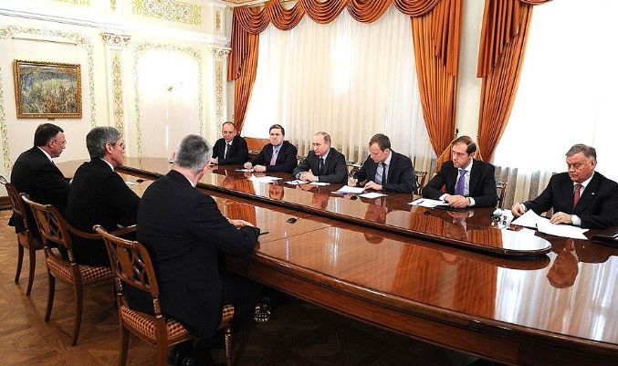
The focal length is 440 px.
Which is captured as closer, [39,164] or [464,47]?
[39,164]

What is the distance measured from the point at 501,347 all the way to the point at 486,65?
4072 mm

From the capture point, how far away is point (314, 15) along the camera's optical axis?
6.30 meters

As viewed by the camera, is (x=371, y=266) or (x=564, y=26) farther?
(x=564, y=26)

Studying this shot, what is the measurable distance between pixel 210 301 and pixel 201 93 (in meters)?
6.32

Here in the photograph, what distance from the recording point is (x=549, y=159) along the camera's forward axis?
4625 millimetres

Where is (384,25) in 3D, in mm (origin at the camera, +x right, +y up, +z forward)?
(985, 2053, 5770)

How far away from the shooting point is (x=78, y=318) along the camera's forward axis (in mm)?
2568

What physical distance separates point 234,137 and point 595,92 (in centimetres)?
408

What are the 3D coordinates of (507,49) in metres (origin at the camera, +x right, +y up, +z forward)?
(2.09, 1.40, 4.68)

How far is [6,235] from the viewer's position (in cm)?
473

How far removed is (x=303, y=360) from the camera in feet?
8.18

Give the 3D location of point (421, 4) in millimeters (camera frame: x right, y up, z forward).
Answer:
(1303, 2077, 5152)

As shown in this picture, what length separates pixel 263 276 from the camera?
6.47 ft

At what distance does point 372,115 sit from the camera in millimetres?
6023

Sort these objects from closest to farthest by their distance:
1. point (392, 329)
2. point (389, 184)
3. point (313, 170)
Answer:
point (392, 329)
point (389, 184)
point (313, 170)

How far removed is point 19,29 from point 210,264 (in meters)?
5.46

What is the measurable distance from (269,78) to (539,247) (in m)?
5.94

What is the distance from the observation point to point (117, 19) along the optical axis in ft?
21.1

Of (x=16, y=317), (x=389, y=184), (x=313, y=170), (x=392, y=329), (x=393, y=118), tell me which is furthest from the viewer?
(x=393, y=118)

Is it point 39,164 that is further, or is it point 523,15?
point 523,15

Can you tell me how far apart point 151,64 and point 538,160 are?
18.6ft

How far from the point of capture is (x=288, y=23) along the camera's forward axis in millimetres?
6699
